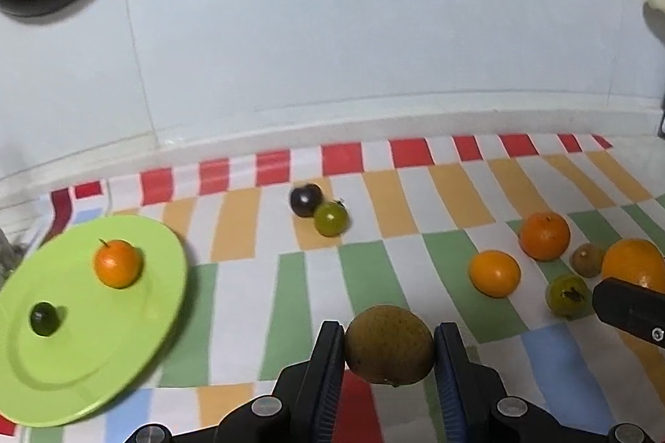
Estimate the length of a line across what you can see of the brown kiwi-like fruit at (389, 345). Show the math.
Actual span ≈ 2.3 cm
Edge pixels: (389, 305), (389, 384)
Apparent span = 384 - 305 = 79 px
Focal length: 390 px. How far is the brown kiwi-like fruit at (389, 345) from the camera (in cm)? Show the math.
Distance = focal length * actual span / apparent span = 390 * 2.3 / 79 = 11.4 cm
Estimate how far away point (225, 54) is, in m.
0.342
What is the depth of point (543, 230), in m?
0.288
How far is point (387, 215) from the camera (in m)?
0.349
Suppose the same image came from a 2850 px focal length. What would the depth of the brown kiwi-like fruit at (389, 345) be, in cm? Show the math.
Distance = focal length * actual span / apparent span = 2850 * 2.3 / 79 = 83.0 cm
